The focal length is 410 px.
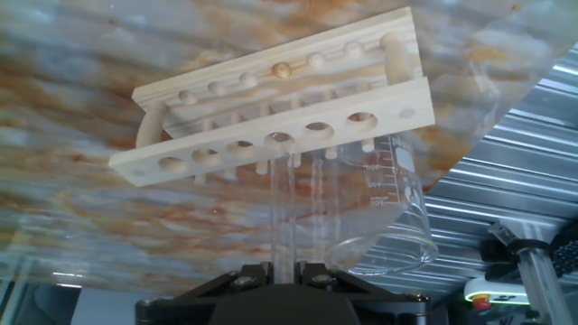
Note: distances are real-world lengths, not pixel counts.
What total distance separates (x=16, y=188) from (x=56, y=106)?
0.192 metres

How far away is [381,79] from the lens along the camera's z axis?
0.329 m

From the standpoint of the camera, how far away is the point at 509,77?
0.341 m

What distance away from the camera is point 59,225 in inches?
23.11

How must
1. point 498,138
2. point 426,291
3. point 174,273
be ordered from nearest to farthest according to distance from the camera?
1. point 498,138
2. point 174,273
3. point 426,291

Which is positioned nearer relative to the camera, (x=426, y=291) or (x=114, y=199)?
(x=114, y=199)

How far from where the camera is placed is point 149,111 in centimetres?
34.7

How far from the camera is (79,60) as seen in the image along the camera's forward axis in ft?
1.095

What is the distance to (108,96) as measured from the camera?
36.6 centimetres

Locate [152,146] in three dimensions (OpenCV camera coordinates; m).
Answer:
(-0.103, -0.009, 0.303)

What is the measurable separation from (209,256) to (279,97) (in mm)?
419

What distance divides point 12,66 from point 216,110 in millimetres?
170

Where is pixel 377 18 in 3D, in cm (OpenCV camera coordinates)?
(6.0, -9.9, 29.0)

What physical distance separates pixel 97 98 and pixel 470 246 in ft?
1.811

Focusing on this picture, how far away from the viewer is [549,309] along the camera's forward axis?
0.497 meters

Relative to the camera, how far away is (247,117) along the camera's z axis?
0.368 meters

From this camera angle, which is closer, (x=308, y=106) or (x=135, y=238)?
(x=308, y=106)

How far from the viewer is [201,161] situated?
305mm

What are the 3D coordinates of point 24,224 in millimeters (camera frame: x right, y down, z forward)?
(-384, 94, 589)

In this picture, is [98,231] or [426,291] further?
[426,291]

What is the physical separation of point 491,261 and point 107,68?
1.901 ft

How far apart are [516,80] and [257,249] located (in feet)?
1.466

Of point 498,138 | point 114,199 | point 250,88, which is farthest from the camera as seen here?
point 114,199
